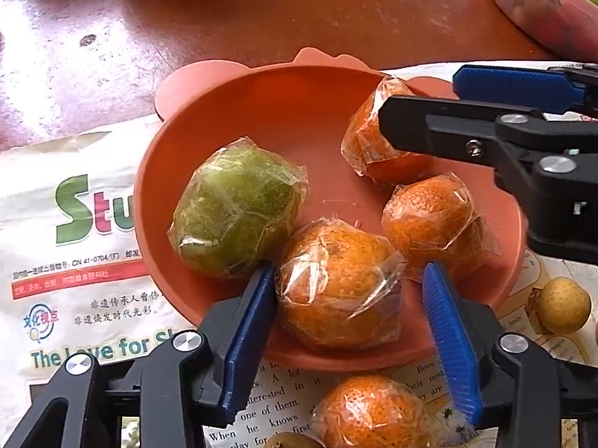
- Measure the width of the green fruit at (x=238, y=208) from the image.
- 36 millimetres, roughly.
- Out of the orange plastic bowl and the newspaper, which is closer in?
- Pretty sure it's the newspaper.
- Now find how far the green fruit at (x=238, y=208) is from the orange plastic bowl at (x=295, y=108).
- Roughly 79 millimetres.
